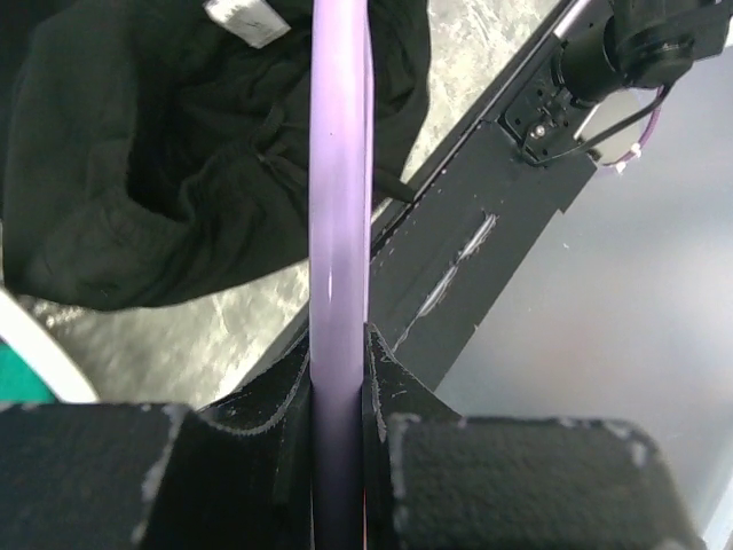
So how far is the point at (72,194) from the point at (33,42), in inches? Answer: Best guess: 3.8 in.
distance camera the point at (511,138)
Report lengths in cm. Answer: I'd estimate 42.4 cm.
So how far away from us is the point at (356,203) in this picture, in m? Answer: 0.096 m, roughly.
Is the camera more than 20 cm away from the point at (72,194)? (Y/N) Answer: Y
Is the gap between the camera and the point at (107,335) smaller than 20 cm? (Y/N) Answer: N
